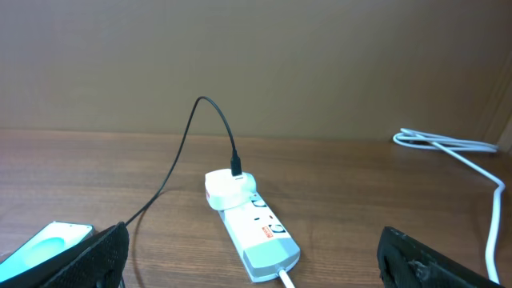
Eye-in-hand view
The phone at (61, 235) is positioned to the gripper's left.
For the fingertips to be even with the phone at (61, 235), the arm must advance one hundred seventy-six millimetres.
